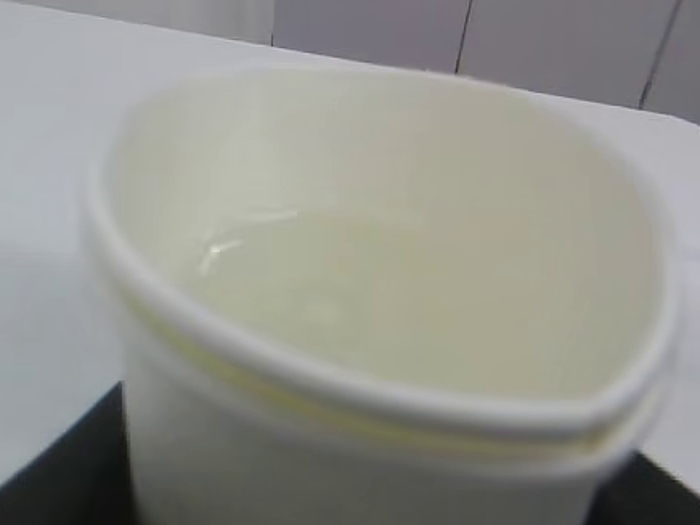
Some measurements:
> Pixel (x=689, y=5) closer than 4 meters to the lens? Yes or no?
Yes.
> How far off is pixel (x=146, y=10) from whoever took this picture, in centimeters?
Somewhere near 104.7 centimeters.
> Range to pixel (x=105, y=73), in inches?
Maybe 18.0 inches.
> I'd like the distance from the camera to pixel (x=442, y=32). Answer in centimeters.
Roughly 169.5 centimeters from the viewpoint.
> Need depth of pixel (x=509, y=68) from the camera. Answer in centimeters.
Roughly 174.8 centimeters.
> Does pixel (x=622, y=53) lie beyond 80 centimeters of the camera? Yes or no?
Yes.
